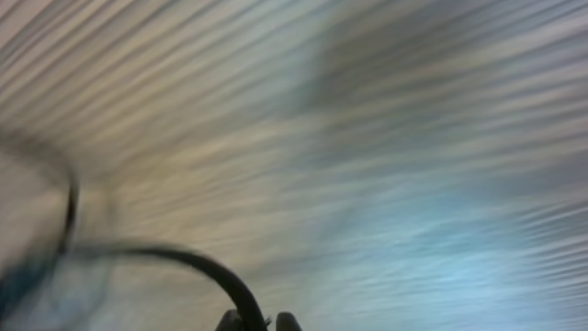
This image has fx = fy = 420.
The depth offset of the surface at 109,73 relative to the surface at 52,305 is -7.1 cm.
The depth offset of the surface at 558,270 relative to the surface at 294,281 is -3.1 cm.
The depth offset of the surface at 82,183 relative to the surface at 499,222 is 3.8 cm.
